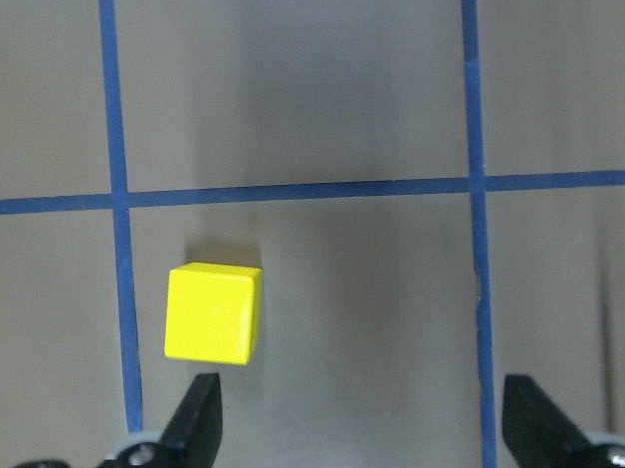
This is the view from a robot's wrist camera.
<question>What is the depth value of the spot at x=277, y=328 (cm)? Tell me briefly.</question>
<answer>I'd say 30.9 cm.</answer>
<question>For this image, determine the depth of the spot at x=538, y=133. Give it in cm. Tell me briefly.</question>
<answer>Maybe 30.6 cm.</answer>
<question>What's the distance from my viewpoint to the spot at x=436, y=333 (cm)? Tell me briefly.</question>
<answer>Around 30.8 cm.</answer>
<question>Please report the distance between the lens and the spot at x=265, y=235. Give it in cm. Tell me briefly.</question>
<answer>It's roughly 30.8 cm from the lens.</answer>
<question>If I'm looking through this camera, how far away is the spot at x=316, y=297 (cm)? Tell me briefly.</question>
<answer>Depth: 30.8 cm.</answer>
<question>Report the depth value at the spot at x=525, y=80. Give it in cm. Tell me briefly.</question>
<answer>Estimated at 30.5 cm.</answer>
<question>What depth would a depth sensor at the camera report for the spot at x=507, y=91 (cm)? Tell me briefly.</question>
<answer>Roughly 30.5 cm from the viewpoint.</answer>
